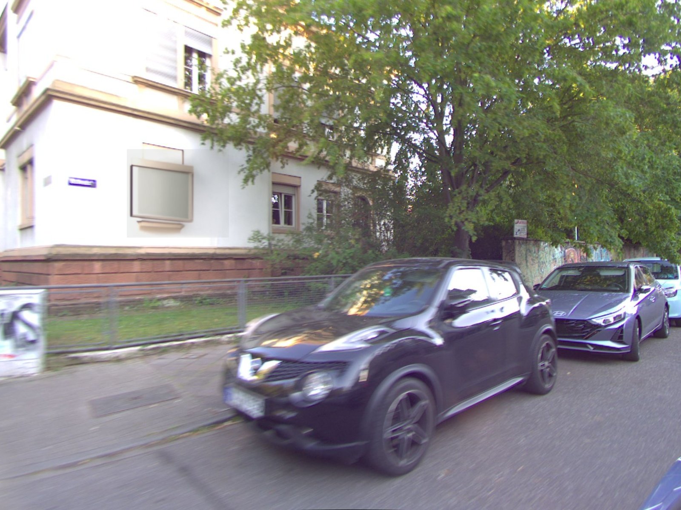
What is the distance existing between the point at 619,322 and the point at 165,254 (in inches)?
395

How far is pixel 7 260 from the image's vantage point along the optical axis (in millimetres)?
12964

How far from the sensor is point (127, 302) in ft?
34.0

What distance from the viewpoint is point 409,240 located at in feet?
41.9

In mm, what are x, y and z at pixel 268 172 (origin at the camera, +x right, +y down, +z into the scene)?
(-2302, -2565, 13644)

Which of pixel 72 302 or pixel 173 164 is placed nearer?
pixel 72 302

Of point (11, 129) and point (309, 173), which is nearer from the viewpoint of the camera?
point (11, 129)

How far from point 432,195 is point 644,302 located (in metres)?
7.20

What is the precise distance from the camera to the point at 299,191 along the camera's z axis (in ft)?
50.7

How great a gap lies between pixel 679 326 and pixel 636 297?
13.0 feet

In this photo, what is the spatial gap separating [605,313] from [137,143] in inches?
423

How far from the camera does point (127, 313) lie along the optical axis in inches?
383

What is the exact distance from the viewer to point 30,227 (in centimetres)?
1147

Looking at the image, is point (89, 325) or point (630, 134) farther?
point (89, 325)

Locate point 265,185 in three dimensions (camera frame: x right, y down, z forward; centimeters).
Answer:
(-238, -214, 1353)

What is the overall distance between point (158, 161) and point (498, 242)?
11.6 metres

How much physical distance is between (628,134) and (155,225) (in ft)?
34.9

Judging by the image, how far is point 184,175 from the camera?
469 inches

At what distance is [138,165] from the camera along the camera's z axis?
10.8 m

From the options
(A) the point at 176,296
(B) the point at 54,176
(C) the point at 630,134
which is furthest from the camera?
(A) the point at 176,296

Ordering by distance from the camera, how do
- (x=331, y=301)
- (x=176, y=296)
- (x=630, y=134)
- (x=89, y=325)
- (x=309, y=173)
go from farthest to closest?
(x=309, y=173) > (x=176, y=296) > (x=89, y=325) > (x=630, y=134) > (x=331, y=301)

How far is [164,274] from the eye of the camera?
11.1 m

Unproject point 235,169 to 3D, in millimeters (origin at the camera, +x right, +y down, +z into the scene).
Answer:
(-3144, -2463, 12738)
